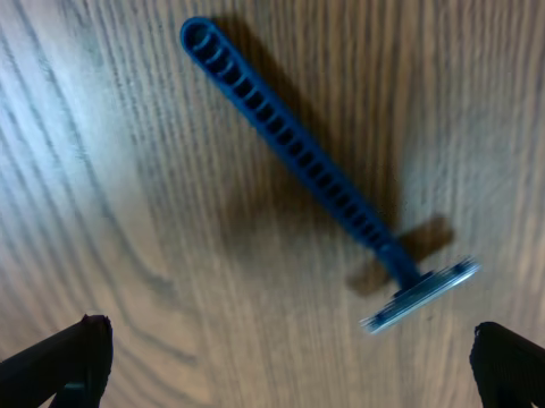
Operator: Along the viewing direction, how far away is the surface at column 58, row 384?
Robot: 3.1in from the camera.
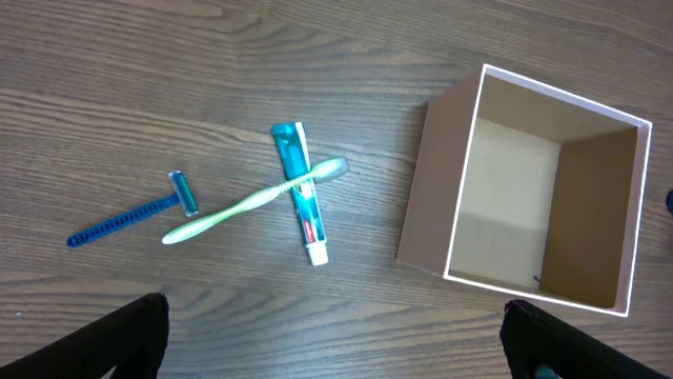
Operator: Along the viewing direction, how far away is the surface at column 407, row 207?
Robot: 14.7in from the camera.
